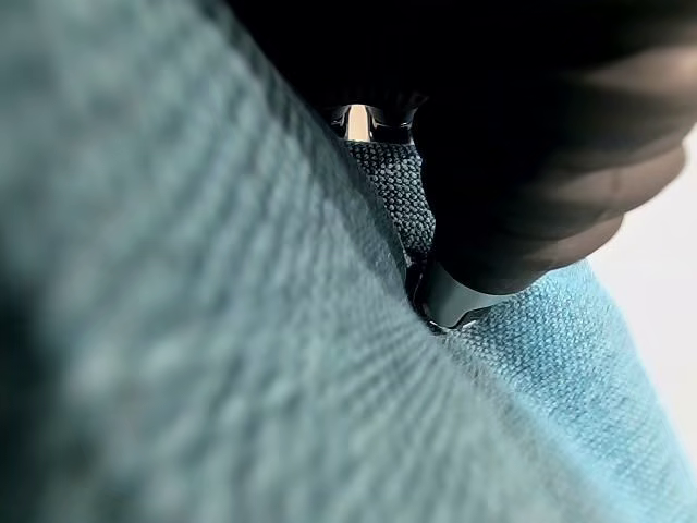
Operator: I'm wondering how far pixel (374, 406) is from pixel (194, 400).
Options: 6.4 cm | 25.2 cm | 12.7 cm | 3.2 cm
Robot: 3.2 cm
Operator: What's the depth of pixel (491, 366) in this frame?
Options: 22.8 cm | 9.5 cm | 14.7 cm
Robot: 9.5 cm
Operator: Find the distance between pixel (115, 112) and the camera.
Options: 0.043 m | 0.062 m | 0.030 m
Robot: 0.043 m
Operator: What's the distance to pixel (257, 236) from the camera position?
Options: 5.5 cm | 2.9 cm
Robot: 5.5 cm
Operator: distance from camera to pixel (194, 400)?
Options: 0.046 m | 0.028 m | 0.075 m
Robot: 0.046 m
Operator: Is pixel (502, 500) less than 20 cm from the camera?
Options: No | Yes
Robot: Yes
